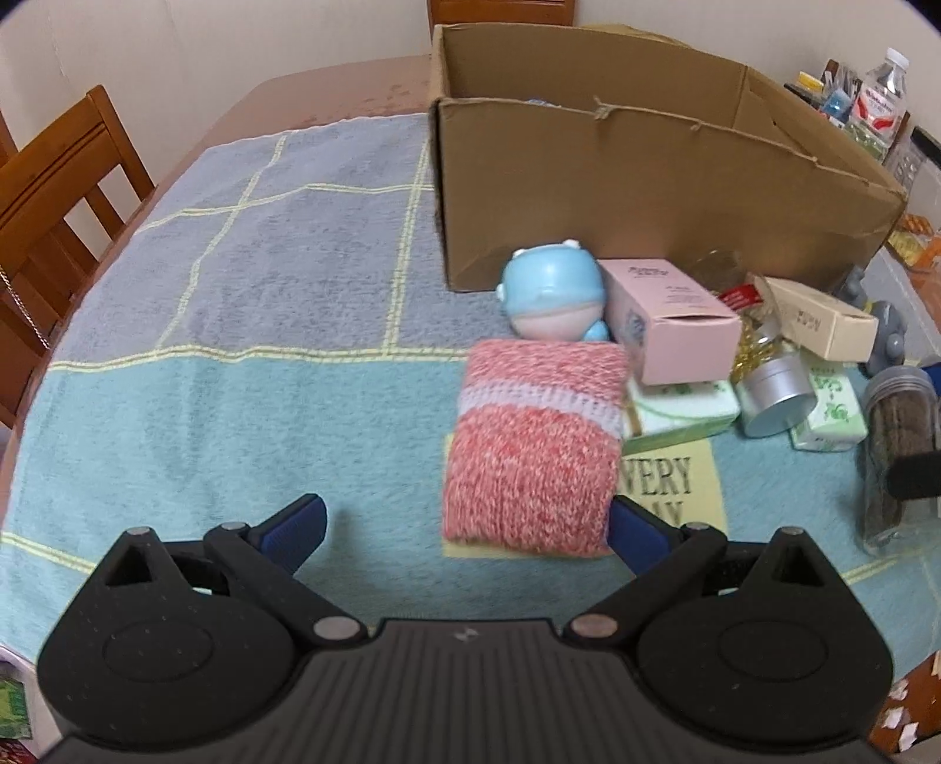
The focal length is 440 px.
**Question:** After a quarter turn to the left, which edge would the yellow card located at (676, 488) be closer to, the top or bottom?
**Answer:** Top

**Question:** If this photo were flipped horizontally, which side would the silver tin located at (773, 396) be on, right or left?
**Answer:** Left

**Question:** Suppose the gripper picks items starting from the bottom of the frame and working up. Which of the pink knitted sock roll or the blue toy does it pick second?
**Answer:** The blue toy

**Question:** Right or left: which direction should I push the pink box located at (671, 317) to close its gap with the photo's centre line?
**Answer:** Left

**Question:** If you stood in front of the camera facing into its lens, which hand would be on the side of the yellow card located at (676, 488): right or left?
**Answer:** Left

